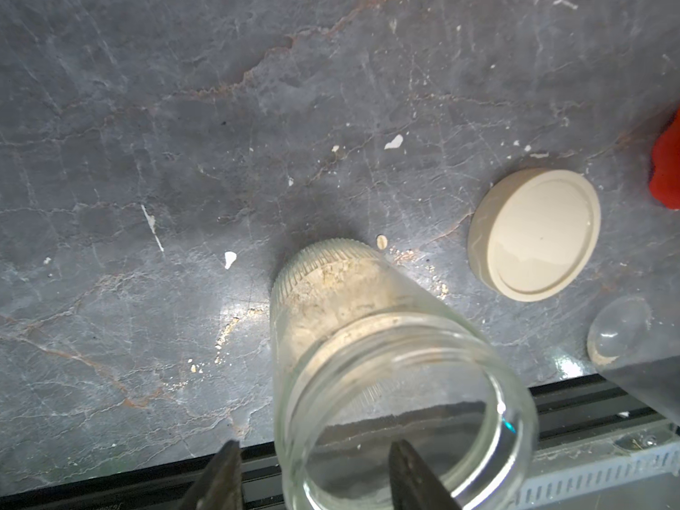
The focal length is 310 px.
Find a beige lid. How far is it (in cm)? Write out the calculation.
Position in the image: (534, 228)
Endpoints: (479, 203), (588, 258)
Size in pixels = sqrt((588 - 479)^2 + (258 - 203)^2) = 122 px
Actual size: about 8.2 cm
Depth = focal length * actual size / size in pixels = 310 * 8.2 / 122 = 20.8 cm
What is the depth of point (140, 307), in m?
0.18
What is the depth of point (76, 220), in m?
0.17
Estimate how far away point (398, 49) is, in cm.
16.4
